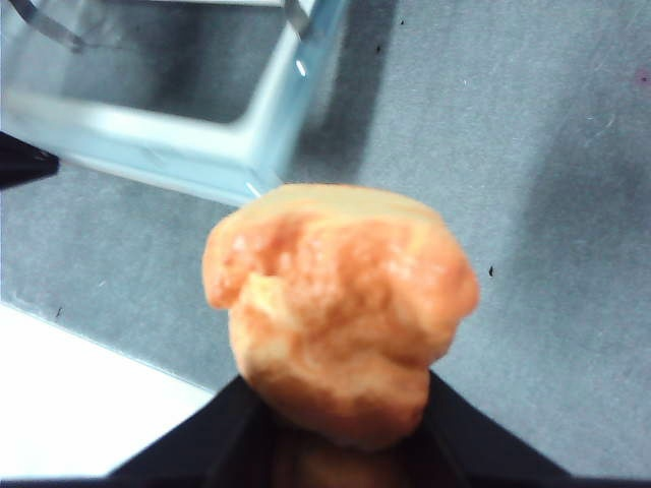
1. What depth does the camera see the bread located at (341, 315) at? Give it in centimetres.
7.4cm
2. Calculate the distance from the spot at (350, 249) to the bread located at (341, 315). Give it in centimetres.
1.1cm
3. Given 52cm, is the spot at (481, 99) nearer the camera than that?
yep
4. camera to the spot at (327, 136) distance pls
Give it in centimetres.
31.5cm
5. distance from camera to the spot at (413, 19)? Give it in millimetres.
301mm
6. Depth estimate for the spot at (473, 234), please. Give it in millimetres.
274mm
